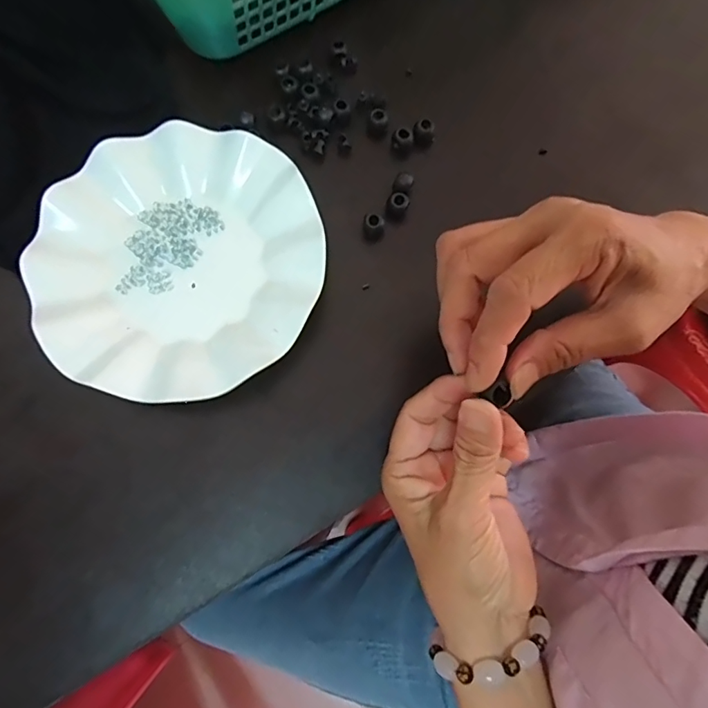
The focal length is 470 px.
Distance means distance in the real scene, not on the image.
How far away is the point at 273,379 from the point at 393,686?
0.32 metres

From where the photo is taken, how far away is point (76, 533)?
283 mm

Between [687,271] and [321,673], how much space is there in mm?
467

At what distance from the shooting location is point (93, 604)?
0.27m

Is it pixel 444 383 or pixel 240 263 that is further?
pixel 240 263

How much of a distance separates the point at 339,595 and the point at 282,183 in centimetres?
39.9

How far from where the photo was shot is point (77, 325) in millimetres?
294

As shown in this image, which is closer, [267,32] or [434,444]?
[434,444]

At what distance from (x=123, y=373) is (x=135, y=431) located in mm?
41

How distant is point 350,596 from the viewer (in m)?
0.48

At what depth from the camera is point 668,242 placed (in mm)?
217

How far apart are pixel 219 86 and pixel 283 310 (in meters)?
0.18

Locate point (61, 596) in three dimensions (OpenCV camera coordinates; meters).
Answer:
(-0.173, 0.143, 0.273)

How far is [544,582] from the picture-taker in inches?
11.68

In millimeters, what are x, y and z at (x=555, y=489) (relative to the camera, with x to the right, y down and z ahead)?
(152, 102, 360)

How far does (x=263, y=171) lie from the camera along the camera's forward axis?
32.0 centimetres

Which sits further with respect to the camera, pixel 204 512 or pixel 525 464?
pixel 525 464

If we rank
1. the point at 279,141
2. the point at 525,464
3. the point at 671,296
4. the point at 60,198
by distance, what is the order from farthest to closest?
the point at 525,464
the point at 279,141
the point at 60,198
the point at 671,296

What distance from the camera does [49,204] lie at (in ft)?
1.00

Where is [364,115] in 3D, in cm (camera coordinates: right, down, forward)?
(0.7, -17.7, 35.3)

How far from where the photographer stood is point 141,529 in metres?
0.28

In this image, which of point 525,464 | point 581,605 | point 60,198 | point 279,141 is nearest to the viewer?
point 581,605

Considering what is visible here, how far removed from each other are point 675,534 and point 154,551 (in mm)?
280
